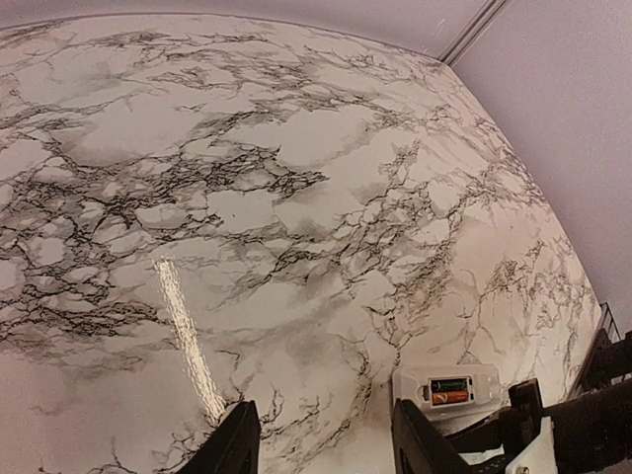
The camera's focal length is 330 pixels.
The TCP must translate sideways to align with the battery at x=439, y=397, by 9.5 centimetres to the right.
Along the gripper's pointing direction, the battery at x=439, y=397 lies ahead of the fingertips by 10.7 centimetres.
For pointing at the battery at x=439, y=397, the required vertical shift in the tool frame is down.
